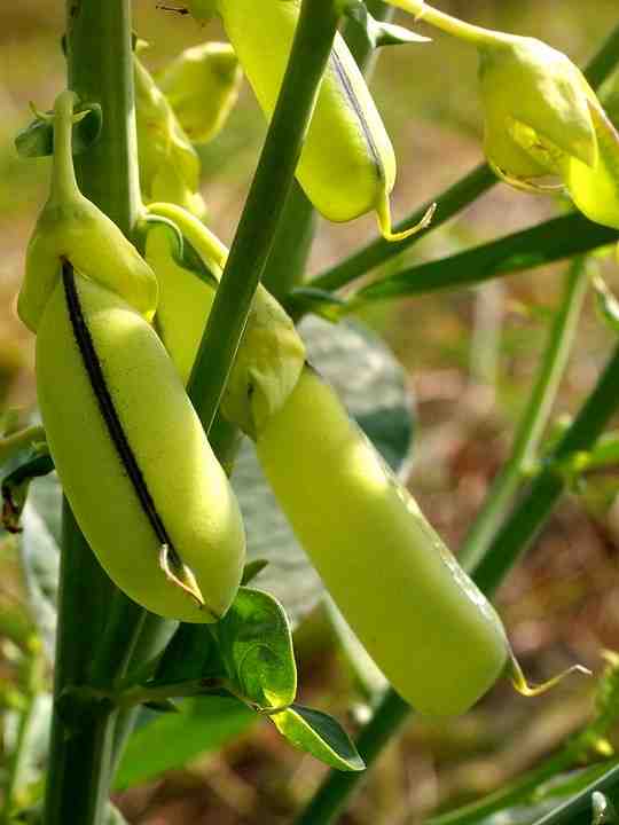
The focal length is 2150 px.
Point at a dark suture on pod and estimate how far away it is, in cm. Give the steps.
Position in the image: (110, 409)
Edges: (62, 262), (179, 567)
Size in pixels = √((179 - 62)² + (567 - 262)²) = 327 px
Real size ≈ 3.0 cm
Depth = focal length · real size / size in pixels = 2150 · 3.0 / 327 = 19.7 cm
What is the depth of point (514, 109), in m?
0.200
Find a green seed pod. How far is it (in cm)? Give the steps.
Position in the image: (136, 456)
Edges: (64, 267), (205, 621)
Size in pixels = √((205 - 64)² + (621 - 267)²) = 381 px
Real size ≈ 3.6 cm
Depth = focal length · real size / size in pixels = 2150 · 3.6 / 381 = 20.3 cm
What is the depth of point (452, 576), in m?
0.224
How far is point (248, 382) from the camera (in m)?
0.218
